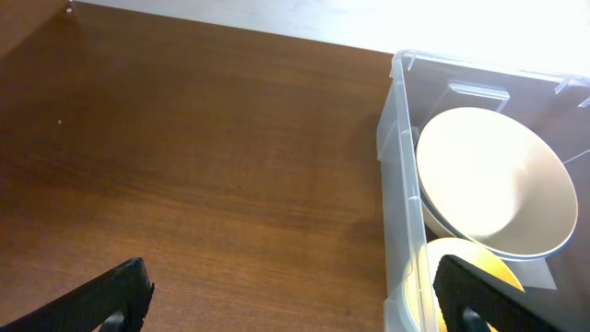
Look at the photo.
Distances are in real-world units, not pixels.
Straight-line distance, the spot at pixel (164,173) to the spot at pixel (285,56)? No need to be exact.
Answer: It comes to 33 centimetres.
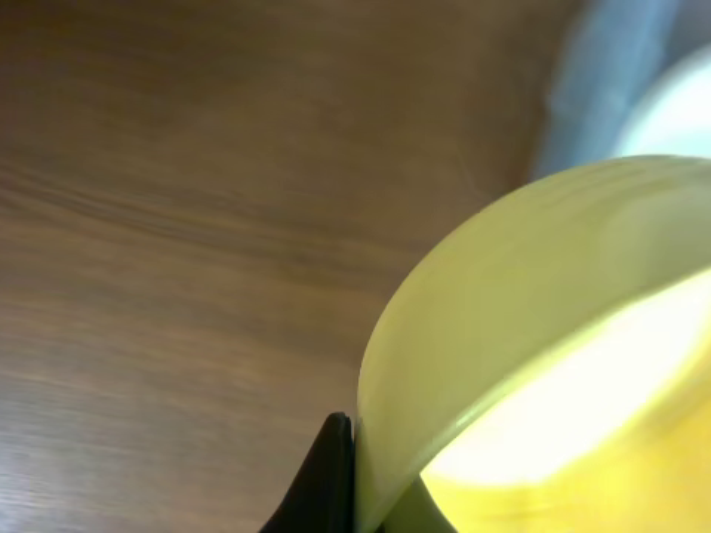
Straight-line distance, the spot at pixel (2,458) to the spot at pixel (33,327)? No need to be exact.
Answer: It comes to 8 centimetres.
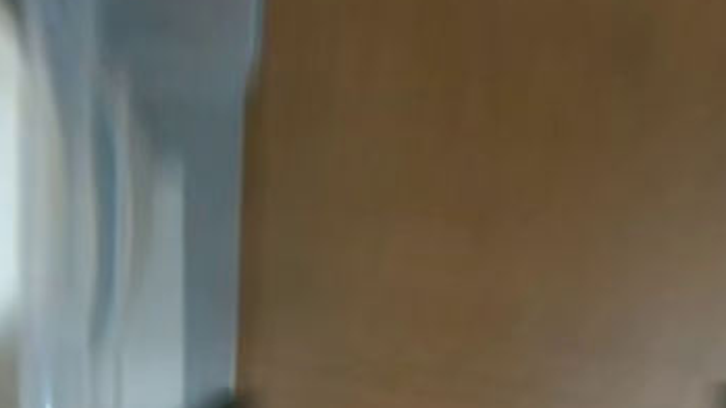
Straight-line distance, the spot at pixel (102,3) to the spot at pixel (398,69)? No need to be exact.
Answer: It comes to 13 centimetres.
